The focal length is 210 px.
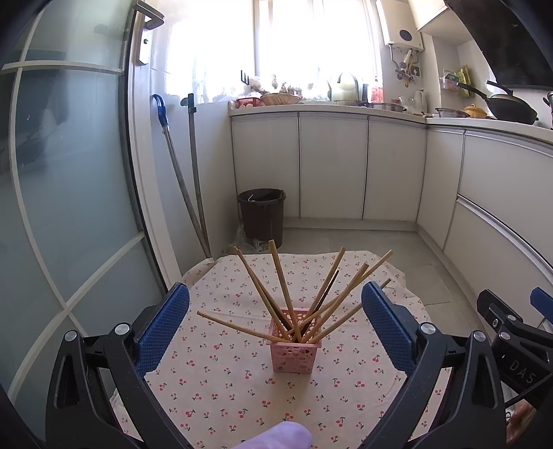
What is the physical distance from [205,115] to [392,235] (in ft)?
4.244

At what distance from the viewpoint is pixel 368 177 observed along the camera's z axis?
3.819ft

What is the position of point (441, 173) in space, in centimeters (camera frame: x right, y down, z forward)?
(89.8, -28.3, 87.8)

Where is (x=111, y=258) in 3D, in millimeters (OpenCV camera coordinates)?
(-314, 63, 312)

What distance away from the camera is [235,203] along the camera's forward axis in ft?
4.310

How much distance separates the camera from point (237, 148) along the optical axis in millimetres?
1212

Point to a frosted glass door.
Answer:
(68, 173)

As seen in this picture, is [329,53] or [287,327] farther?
[329,53]

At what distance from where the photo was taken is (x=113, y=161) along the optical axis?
1.025 ft

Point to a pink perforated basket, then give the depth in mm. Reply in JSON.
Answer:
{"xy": [294, 345], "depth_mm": 263}

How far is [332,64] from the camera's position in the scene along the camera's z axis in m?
1.392

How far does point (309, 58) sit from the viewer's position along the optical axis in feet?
4.638

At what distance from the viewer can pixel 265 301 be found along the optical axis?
0.999 feet

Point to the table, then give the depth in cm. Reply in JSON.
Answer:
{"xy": [221, 387], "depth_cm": 27.6}

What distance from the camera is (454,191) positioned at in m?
0.770

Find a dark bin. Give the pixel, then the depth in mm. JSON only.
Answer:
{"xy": [261, 216], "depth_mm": 1063}

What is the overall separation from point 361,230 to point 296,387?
1.194 m

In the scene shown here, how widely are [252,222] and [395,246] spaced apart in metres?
0.852

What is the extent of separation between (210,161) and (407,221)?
1.258m

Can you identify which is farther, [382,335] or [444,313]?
[444,313]

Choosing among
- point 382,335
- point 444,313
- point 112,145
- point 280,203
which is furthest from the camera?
point 280,203
